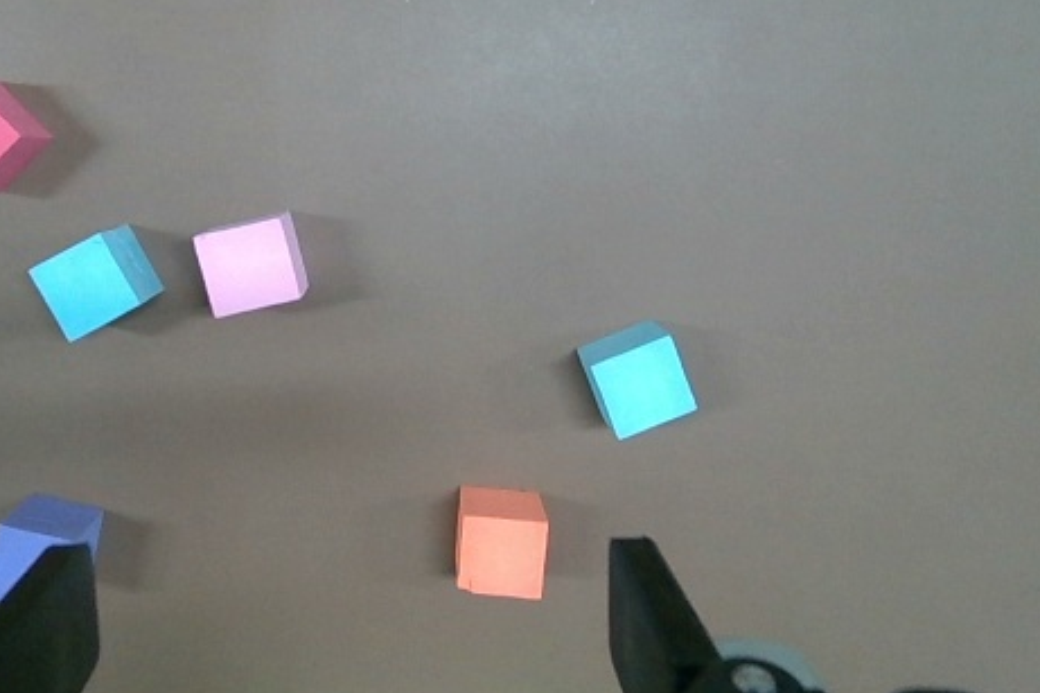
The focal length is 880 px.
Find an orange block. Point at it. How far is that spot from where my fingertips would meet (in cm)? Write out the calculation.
Where the fingertips would meet: at (353, 552), depth ≈ 16.4 cm
Orange block: at (501, 542), depth ≈ 63.0 cm
Ahead = object depth - fingertip depth = 63.0 - 16.4 = 46.6 cm
Right of the fingertips ≈ 7.6 cm
Down from the fingertips ≈ 16.4 cm
Distance = sqrt(ahead^2 + right^2 + down^2) = sqrt(46.6^2 + 7.6^2 + 16.4^2) = 50.0 cm
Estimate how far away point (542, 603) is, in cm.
69.5
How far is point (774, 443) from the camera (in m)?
0.679
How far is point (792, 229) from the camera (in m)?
0.662
